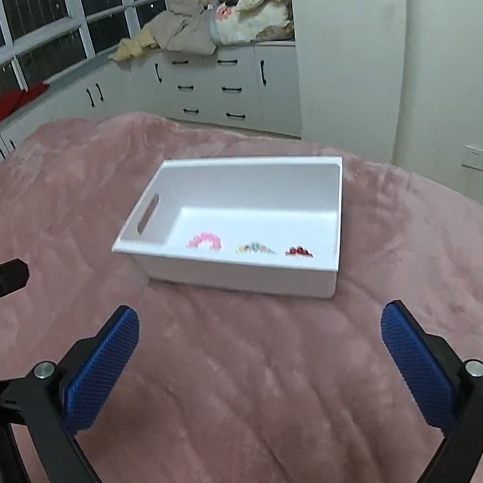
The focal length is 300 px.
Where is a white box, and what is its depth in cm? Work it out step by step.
Pixel: (281, 204)
Edge pixels: (128, 218), (340, 227)
Size in pixels = √((340 - 128)² + (227 - 218)²) = 212 px
Actual size ≈ 31.9 cm
Depth = focal length · actual size / size in pixels = 300 · 31.9 / 212 = 45.1 cm
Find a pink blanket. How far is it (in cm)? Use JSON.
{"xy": [251, 411], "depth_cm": 28.7}
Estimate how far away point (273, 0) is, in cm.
109.4
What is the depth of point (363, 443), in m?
0.238
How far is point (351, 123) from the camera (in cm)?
104.1
